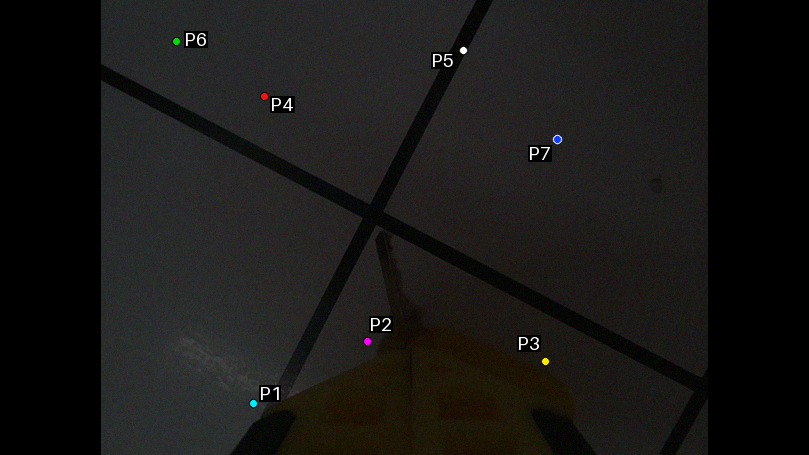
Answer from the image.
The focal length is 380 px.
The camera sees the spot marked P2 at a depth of 10.3 centimetres.
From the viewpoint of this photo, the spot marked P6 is 10.2 centimetres away.
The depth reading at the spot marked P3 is 10.2 centimetres.
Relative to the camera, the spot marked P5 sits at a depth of 10.0 centimetres.
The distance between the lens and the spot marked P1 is 10.4 centimetres.
